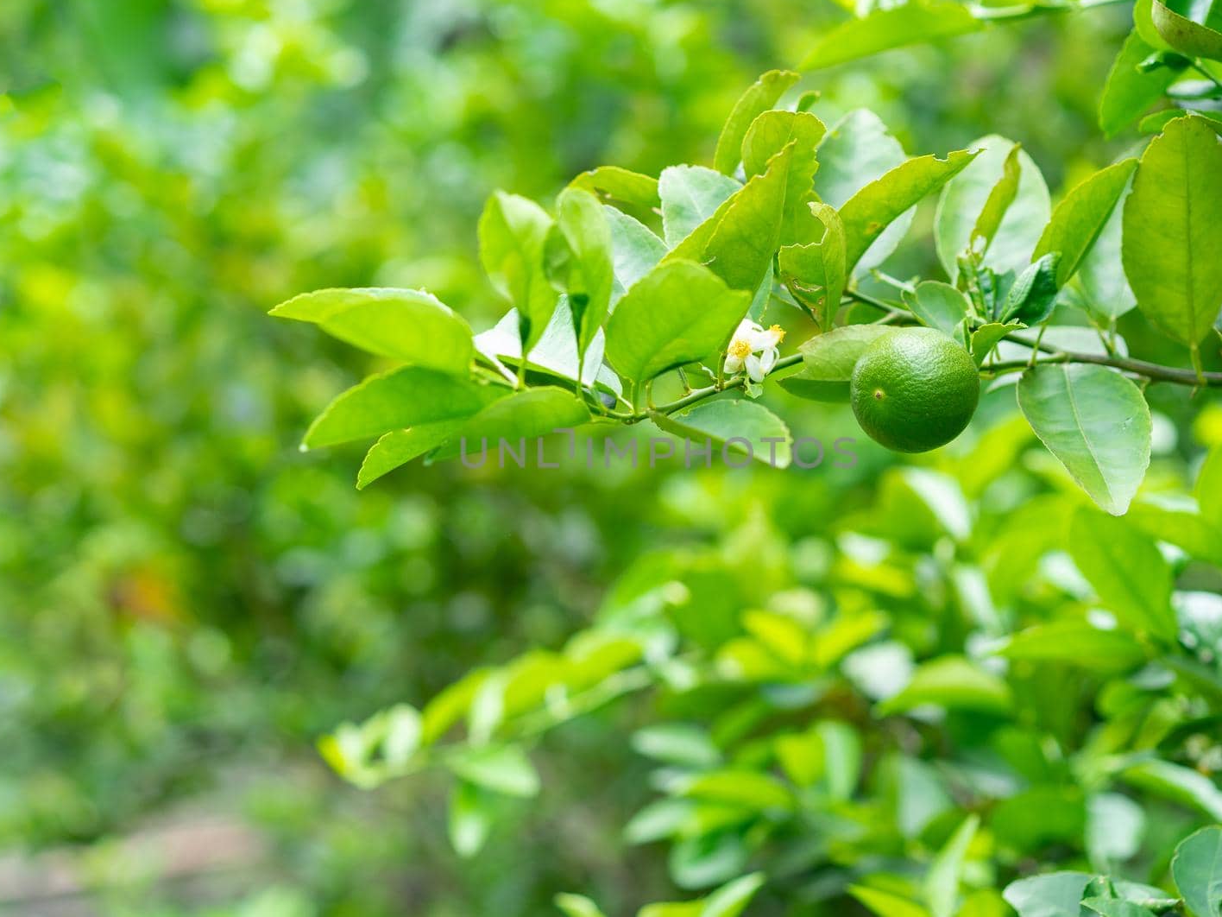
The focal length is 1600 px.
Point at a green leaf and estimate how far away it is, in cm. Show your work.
Location: (1182, 230)
Opposite edges: (1177, 340), (1185, 116)
Apparent size = sqrt((1185 - 1177)^2 + (340 - 116)^2) = 224 px
Physical size ≈ 7.3 cm
Distance from the camera = focal length * physical size / apparent size = 1600 * 7.3 / 224 = 52.1 cm
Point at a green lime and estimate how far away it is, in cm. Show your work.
Location: (915, 389)
Opposite edges: (853, 412), (975, 368)
Apparent size = sqrt((975 - 853)^2 + (412 - 368)^2) = 130 px
Physical size ≈ 4.0 cm
Distance from the camera = focal length * physical size / apparent size = 1600 * 4.0 / 130 = 49.2 cm
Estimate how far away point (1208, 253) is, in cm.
52.0
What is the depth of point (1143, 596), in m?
0.626
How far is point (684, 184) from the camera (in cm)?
53.0
